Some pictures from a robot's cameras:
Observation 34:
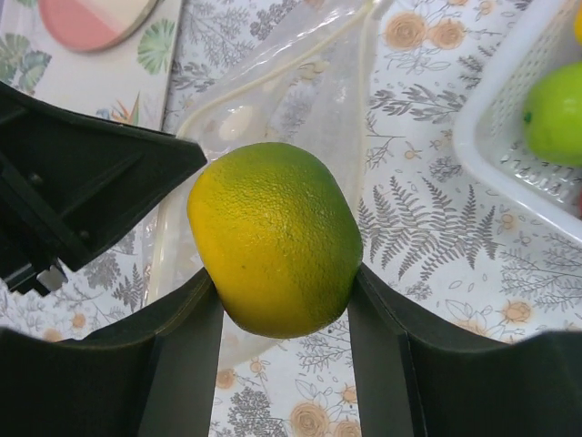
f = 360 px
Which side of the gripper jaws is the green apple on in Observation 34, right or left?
right

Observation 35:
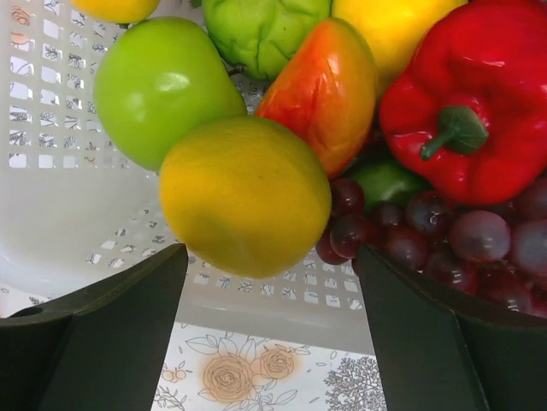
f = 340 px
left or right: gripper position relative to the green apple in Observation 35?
right

